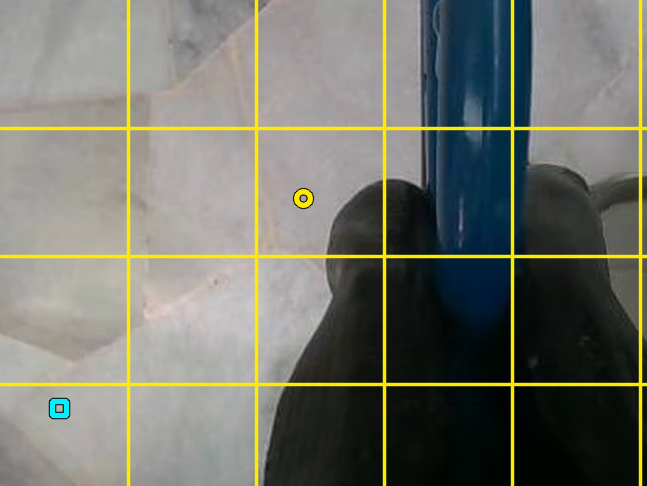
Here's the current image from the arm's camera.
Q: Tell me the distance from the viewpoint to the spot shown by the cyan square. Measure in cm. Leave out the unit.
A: 71.5
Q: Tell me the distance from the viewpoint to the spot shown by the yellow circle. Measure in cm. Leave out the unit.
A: 62.6
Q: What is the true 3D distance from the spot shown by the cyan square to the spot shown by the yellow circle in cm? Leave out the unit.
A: 33.4
